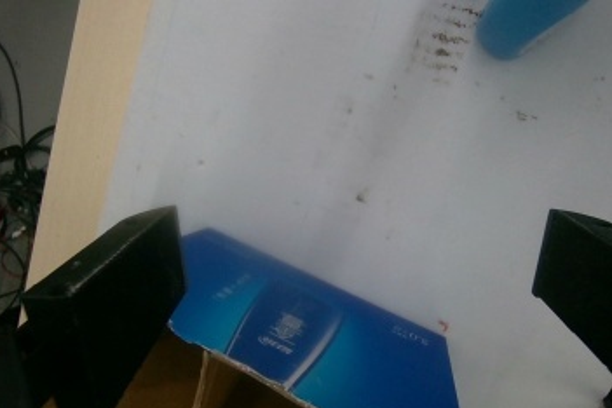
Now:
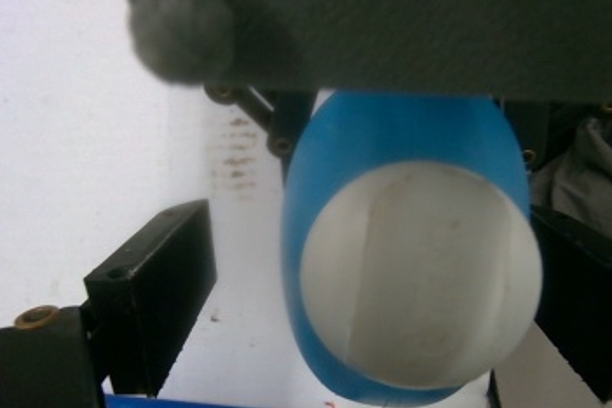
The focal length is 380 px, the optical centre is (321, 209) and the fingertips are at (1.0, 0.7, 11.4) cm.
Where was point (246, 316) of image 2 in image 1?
[394, 205]
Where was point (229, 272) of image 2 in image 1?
[394, 155]
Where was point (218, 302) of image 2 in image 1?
[371, 182]
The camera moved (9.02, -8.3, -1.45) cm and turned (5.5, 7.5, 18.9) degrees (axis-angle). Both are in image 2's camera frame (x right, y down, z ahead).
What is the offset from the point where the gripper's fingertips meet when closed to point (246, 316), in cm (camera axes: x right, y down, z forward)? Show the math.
Same point in image 1: (394, 205)
Lens distortion: small
With the camera's turn undone = (394, 205) rotated by (-5.5, -7.5, -18.9) degrees = (345, 226)
Parallax in x = 345 − 246 = 99 px
Pixels from centre = 345 − 321 = 24 px
Depth = (focal length × move right − pixels from centre × move ahead) / parallax = (380 × 9.02 − 24 × (-1.45)) / 99 = (3427.6 − (-34.8)) / 99 = 3462.4 / 99 = 35.0 cm
Right of the camera = (x − centre x) × depth / focal length = (246 − 321) × 35.0 / 380 = -6.9 cm
Down from the camera = (y − centre y) × depth / focal length = (316 − 209) × 35.0 / 380 = 9.9 cm
Offset = (right, down, depth) − fingertips = (-6.9, 9.9, 35.0) − (1.0, 0.7, 11.4) = (-7.9, 9.2, 23.6) cm
Between the fingers? no
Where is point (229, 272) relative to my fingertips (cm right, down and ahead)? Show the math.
Same point in image 1: (394, 155)
Lens distortion: small
With the camera's turn undone = (394, 155) rotated by (-5.5, -7.5, -18.9) degrees = (329, 180)
Parallax in x = 329 − 229 = 100 px
Pixels from centre = 329 − 321 = 8 px
Depth = (focal length × move right − pixels from centre × move ahead) / parallax = (380 × 9.02 − 8 × (-1.45)) / 100 = (3427.6 − (-11.6)) / 100 = 3439.2 / 100 = 34.4 cm
Right of the camera = (x − centre x) × depth / focal length = (229 − 321) × 34.4 / 380 = -8.3 cm
Down from the camera = (y − centre y) × depth / focal length = (272 − 209) × 34.4 / 380 = 5.7 cm
Offset = (right, down, depth) − fingertips = (-8.3, 5.7, 34.4) − (1.0, 0.7, 11.4) = (-9.3, 5.0, 23.0) cm
Between the fingers? no
